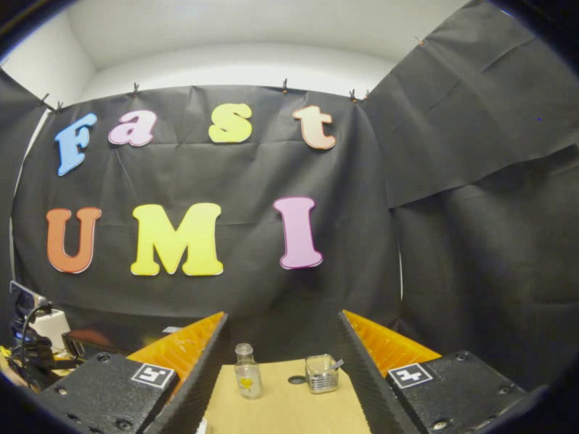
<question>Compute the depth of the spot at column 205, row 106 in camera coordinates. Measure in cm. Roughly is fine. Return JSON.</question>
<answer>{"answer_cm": 94}</answer>
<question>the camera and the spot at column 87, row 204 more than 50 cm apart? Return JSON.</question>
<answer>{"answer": true}</answer>
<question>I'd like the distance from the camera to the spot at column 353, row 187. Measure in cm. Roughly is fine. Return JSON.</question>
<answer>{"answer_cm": 97}</answer>
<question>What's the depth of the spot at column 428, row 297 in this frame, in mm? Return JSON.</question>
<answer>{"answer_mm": 715}</answer>
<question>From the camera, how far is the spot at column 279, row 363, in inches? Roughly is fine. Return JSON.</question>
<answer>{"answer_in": 25}</answer>
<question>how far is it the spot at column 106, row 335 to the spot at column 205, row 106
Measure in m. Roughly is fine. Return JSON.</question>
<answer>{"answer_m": 1.17}</answer>
